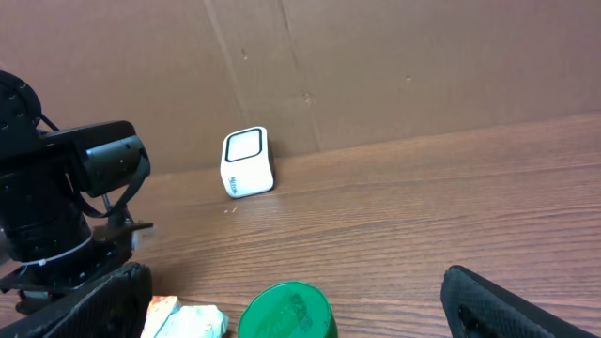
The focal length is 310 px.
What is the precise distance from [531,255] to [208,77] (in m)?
0.607

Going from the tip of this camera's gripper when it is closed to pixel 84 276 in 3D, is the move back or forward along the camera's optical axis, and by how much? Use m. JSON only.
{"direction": "forward", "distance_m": 0.183}

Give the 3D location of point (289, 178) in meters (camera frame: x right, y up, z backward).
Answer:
(-0.015, -0.021, -0.577)

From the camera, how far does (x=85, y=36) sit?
2.202 ft

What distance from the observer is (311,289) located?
0.222 metres

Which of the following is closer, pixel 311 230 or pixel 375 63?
pixel 311 230

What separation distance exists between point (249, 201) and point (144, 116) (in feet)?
1.291

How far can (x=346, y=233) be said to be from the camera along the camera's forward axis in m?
0.396

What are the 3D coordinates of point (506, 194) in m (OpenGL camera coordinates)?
(0.262, -0.034, -0.379)

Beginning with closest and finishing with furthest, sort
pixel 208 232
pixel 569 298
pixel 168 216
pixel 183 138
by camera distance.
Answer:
pixel 569 298, pixel 208 232, pixel 168 216, pixel 183 138

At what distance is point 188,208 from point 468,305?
561 millimetres

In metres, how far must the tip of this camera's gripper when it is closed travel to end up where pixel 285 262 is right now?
0.296

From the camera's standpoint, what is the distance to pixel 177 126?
2.376 feet

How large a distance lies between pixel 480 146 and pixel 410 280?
30.7 centimetres

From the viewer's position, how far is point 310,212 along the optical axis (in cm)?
45.9

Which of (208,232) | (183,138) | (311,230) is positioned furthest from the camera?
(183,138)

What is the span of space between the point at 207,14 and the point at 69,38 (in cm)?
36.3

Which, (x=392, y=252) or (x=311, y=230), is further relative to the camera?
(x=311, y=230)

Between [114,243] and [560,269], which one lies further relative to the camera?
[114,243]

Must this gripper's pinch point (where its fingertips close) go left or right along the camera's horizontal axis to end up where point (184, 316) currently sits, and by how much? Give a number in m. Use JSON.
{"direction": "left", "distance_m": 0.114}

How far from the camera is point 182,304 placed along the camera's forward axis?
0.358 metres

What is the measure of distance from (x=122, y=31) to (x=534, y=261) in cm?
79.2

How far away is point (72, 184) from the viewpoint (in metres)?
0.286

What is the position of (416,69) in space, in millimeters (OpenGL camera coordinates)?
(208, 173, -531)

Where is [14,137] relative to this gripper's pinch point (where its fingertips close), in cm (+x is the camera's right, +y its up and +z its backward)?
(-22.8, 5.9, -14.8)

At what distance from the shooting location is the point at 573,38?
457 millimetres

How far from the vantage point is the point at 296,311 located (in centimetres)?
20.9
